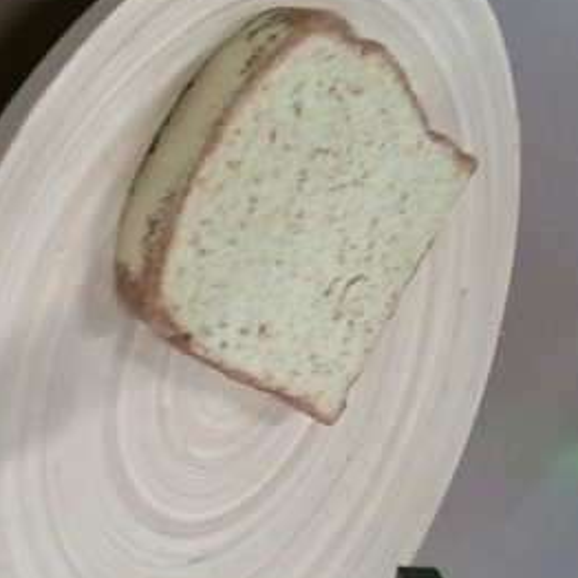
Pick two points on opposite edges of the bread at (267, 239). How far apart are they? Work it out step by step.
Actual size ≈ 10.6 cm
Endpoints: (201, 359), (377, 43)
Size in the image = sqrt((377 - 201)^2 + (359 - 43)^2) = 362 px
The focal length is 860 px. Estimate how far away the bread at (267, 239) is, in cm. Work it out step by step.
Distance from the camera = focal length * actual size / size in the image = 860 * 10.6 / 362 = 25.2 cm
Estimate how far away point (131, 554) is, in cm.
28.2
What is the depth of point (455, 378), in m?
0.39
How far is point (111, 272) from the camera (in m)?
0.24
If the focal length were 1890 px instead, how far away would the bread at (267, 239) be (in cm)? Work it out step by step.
Distance from the camera = focal length * actual size / size in the image = 1890 * 10.6 / 362 = 55.3 cm
